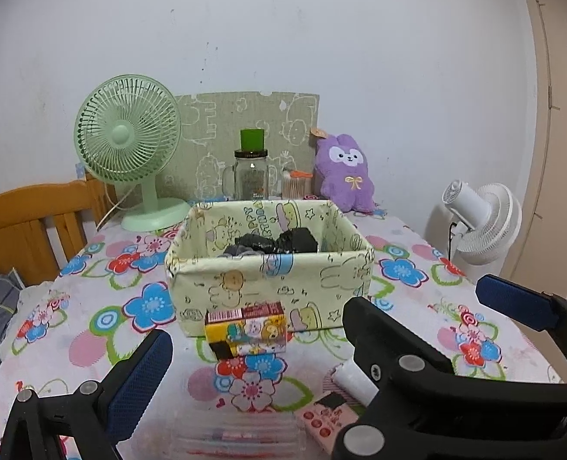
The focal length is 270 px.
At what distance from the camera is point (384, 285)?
1.152 feet

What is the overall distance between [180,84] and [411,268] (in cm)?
65.2

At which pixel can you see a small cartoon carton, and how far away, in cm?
[247, 329], 22.0 cm

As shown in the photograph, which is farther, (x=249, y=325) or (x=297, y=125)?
(x=297, y=125)

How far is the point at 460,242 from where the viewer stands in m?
0.713

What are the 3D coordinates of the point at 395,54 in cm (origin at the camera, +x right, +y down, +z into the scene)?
(32.1, -52.1, 60.4)

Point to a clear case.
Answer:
(234,442)

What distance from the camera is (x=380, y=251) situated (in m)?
0.442

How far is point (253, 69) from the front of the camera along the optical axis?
0.579 m

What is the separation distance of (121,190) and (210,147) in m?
0.274

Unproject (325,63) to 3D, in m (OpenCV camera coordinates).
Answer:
(0.111, -0.443, 0.599)

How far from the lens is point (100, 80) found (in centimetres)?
49.5

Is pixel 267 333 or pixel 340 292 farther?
pixel 340 292

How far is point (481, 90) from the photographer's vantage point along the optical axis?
0.678 metres

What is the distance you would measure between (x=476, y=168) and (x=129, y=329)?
113.4 centimetres

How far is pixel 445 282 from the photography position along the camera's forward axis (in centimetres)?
35.6

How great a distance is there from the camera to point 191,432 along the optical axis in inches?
6.23

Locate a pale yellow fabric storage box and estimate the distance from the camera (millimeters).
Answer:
(270, 281), 234 millimeters

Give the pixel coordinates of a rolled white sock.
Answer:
(353, 379)

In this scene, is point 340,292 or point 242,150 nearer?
point 340,292

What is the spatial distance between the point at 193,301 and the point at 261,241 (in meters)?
0.133

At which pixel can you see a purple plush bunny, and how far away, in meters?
[344, 172], 0.603 meters
